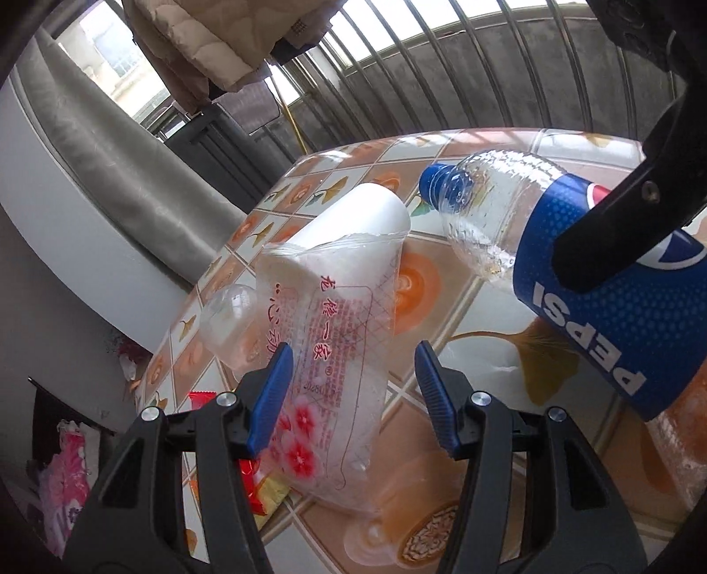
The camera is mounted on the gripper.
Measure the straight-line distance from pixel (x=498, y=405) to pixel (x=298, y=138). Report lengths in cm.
134.2cm
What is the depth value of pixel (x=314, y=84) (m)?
1.242m
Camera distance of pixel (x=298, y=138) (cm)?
115.0cm
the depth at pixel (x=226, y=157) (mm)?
767mm
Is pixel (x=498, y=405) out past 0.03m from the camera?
Yes
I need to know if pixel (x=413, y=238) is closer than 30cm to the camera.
Yes
